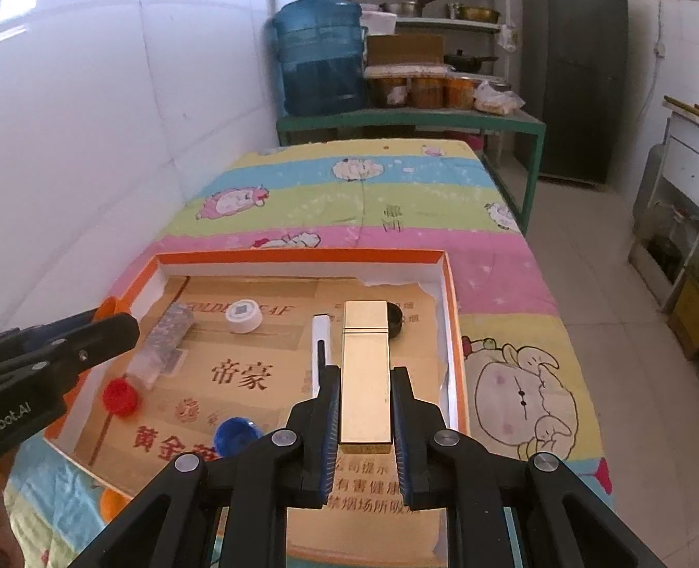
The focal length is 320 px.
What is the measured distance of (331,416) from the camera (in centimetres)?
8.9

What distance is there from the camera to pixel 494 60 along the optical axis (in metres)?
1.365

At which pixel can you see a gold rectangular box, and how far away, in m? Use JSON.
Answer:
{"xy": [365, 373], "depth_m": 0.114}

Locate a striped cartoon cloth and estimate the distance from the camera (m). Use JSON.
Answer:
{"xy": [375, 196], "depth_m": 0.422}

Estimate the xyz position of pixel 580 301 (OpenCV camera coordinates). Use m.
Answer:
(0.814, 0.057, 0.923)

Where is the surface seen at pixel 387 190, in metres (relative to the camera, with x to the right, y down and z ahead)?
(0.051, -0.130, 0.431)

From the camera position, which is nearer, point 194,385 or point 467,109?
point 194,385

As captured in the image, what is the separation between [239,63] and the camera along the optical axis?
612 millimetres

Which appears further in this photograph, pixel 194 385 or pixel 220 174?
pixel 220 174

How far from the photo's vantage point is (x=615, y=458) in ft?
1.666

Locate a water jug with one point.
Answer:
[320,58]

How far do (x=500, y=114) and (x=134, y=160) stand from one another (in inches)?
36.43

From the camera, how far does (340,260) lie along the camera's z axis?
27.9 centimetres

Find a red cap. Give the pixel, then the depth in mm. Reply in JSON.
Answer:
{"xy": [120, 396], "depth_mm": 196}

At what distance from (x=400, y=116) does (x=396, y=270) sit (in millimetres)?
722

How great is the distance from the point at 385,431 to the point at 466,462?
1.61 inches

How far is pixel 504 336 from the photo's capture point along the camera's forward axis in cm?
22.6

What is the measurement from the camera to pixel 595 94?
1.207 meters

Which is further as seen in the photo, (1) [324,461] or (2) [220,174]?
(2) [220,174]

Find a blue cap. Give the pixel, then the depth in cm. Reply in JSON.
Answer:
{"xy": [234, 435], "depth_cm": 17.6}

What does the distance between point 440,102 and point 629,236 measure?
124.1cm

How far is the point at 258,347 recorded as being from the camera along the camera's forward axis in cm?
23.6
